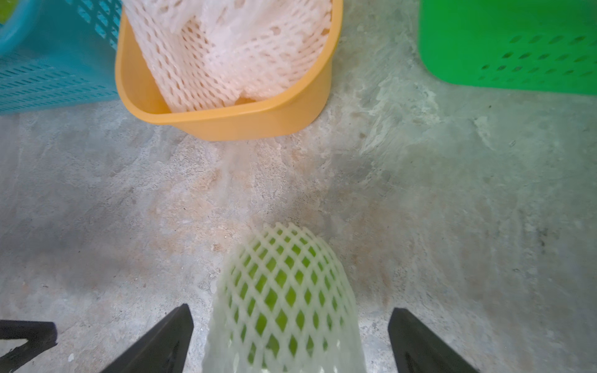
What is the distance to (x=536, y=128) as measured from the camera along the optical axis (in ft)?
0.461

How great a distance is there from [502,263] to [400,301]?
0.069 meters

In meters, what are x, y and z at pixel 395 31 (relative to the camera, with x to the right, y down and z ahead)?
(0.088, -0.128, 0.172)

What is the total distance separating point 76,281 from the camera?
0.234 m

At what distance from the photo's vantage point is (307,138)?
0.598 feet

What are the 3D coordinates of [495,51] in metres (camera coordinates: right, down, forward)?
(0.110, -0.073, 0.111)

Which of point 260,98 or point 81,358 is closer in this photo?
point 260,98

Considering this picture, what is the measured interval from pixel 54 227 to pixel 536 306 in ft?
1.505

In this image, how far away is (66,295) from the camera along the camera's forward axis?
0.235m

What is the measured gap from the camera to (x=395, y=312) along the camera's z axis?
3.48 inches

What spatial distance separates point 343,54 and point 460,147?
11.6 centimetres

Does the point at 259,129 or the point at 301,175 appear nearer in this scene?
the point at 259,129

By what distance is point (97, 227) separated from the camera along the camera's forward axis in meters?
0.235

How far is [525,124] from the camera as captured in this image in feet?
0.467

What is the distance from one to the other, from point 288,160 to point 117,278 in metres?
0.213

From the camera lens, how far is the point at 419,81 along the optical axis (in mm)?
163

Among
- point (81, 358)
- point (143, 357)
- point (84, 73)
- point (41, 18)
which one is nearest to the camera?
point (143, 357)
